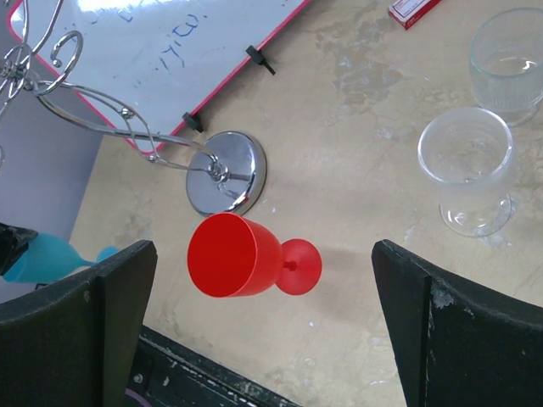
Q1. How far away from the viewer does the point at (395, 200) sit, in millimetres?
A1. Around 447mm

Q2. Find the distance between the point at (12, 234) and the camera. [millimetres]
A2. Around 471mm

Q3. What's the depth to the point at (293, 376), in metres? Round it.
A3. Around 0.46m

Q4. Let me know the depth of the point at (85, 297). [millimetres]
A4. Around 92mm

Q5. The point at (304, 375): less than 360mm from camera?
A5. Nope

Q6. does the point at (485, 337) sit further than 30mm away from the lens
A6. Yep

